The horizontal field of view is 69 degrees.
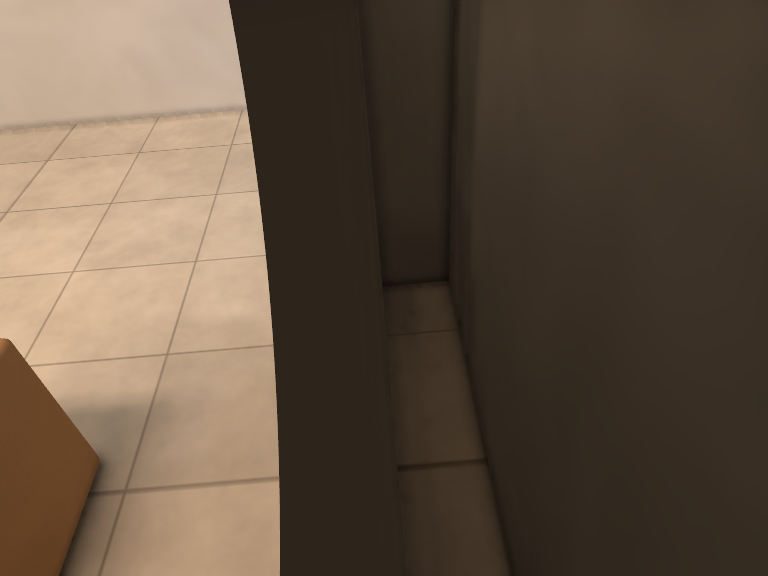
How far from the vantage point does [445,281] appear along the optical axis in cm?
166.4

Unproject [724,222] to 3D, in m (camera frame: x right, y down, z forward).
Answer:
(0.193, -0.037, 0.316)

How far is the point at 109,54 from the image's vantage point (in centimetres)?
246.3

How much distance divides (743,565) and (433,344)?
115.8 cm

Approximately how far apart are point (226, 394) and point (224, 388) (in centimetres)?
2.1

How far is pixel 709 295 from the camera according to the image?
0.336 m

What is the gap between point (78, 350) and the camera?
154.7 cm

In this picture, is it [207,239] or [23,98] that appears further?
[23,98]

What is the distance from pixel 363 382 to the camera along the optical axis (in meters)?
0.079

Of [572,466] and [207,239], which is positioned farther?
[207,239]

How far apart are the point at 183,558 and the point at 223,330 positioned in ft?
2.060

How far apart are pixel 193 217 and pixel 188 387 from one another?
79.4 cm

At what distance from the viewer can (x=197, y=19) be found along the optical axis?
7.834 feet

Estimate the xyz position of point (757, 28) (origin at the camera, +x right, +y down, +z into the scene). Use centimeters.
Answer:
(18.6, -12.9, 27.6)

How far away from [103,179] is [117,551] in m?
1.605

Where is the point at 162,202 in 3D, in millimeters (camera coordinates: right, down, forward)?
(-835, -322, 2093)

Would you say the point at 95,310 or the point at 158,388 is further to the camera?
the point at 95,310

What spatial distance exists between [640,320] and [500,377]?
0.588m

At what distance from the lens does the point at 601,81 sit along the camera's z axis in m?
0.464

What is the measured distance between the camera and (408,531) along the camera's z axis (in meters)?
1.115

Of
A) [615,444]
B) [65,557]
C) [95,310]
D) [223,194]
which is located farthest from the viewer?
[223,194]

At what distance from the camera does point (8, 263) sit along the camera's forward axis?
1.869 m

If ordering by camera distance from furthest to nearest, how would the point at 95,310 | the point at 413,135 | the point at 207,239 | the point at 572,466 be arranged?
1. the point at 207,239
2. the point at 95,310
3. the point at 413,135
4. the point at 572,466
